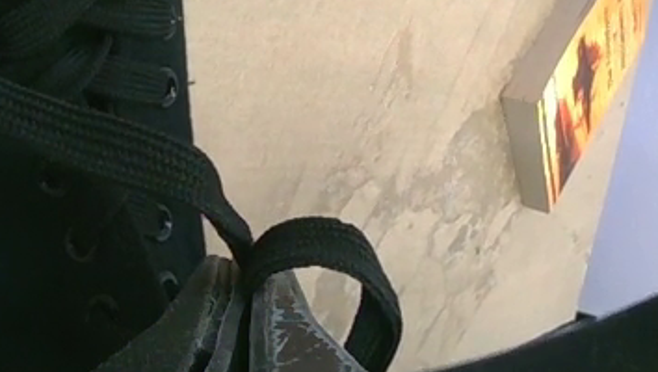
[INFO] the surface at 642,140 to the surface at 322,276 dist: 438 mm
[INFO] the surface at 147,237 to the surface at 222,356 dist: 98 mm
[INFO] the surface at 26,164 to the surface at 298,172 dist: 165 mm
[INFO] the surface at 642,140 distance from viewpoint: 697 mm
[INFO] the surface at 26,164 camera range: 170 mm
